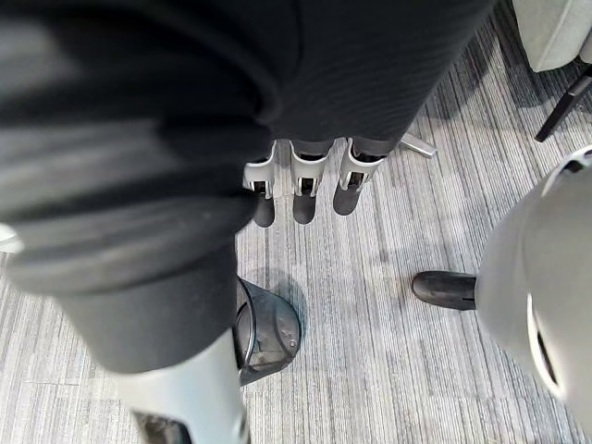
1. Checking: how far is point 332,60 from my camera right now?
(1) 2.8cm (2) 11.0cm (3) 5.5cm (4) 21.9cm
(3)
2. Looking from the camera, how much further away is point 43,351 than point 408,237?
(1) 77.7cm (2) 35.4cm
(2)
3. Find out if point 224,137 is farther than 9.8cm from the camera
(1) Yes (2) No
(2)
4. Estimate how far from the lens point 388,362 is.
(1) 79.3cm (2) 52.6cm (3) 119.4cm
(2)
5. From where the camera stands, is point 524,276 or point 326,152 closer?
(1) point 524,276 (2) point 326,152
(2)
